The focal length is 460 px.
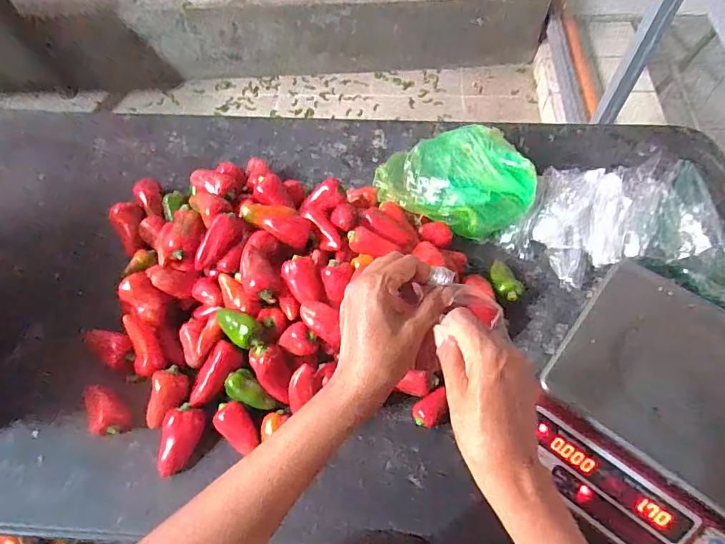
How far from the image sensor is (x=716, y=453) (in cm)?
51.0

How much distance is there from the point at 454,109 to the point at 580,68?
18.83 inches

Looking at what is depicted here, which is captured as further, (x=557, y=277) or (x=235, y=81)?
(x=235, y=81)

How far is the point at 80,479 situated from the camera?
62.6 cm

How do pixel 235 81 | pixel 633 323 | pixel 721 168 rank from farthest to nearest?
pixel 235 81 > pixel 721 168 > pixel 633 323

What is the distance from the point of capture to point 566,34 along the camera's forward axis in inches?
68.81

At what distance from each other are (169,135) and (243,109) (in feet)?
3.79

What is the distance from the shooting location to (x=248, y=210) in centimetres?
72.0

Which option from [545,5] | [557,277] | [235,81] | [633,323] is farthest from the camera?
[235,81]

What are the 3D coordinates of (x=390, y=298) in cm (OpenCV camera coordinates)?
(2.2, 2.0, 36.3)

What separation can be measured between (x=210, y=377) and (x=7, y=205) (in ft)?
1.95

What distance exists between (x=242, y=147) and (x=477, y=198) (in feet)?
1.53

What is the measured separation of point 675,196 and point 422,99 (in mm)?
1405

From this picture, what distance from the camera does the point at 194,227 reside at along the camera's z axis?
72.2 centimetres

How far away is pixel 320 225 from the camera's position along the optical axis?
0.71 meters

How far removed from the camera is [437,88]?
195.9cm

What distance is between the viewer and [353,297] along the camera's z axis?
0.38 meters

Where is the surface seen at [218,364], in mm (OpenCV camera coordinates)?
(-202, 130, 648)

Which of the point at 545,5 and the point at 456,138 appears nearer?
the point at 456,138

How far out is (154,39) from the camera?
1.87 m

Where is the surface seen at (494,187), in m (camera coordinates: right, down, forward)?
(0.206, -0.132, 0.721)

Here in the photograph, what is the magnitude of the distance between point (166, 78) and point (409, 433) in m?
1.92

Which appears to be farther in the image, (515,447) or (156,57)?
(156,57)
